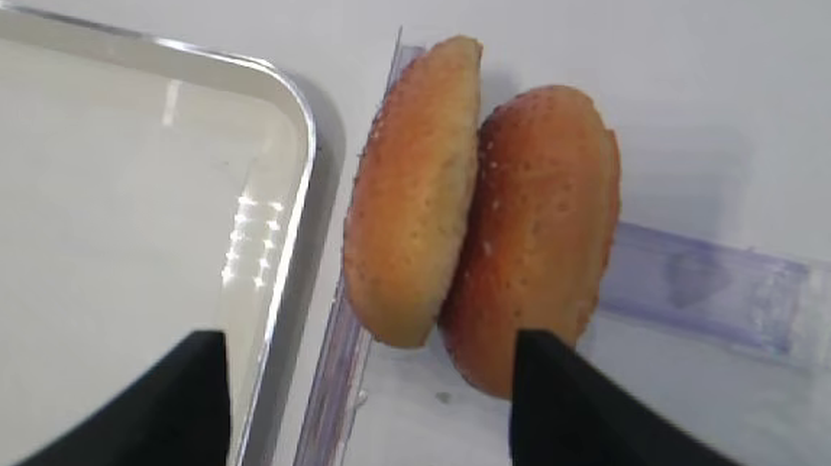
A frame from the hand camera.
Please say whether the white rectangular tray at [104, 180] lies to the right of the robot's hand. No.
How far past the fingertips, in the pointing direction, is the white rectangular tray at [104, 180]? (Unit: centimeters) About 16.3 cm.
